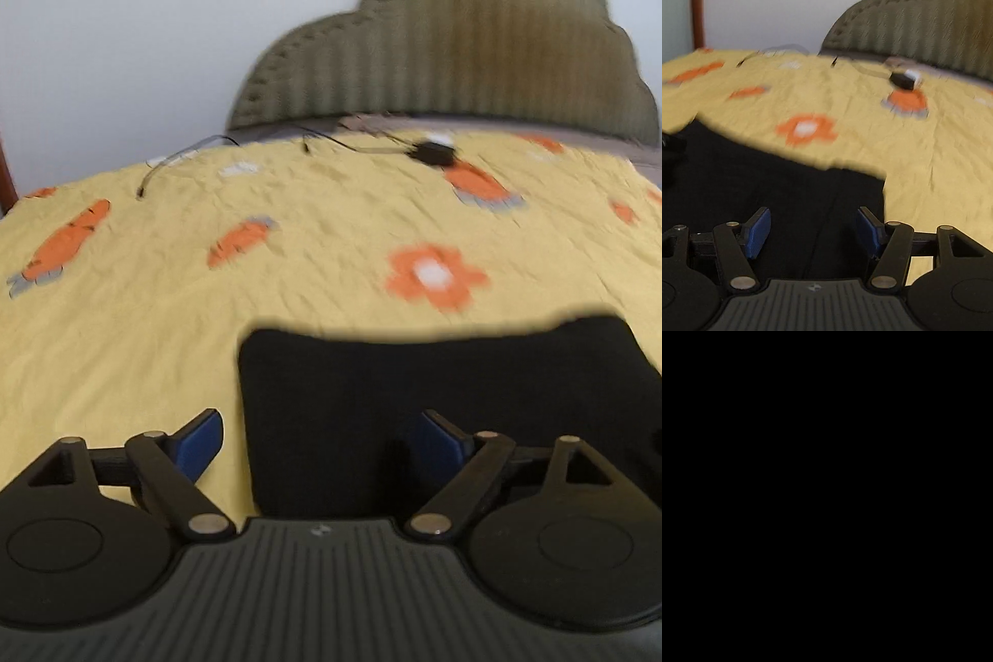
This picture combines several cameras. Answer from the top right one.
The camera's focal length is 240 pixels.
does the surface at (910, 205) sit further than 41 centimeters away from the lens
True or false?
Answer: False
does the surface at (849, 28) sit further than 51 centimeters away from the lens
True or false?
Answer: True
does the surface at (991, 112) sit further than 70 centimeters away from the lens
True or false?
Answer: False
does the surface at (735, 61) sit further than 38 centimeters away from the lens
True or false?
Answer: True
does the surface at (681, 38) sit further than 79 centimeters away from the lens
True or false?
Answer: True
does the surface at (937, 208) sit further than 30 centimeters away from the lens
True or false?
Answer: False
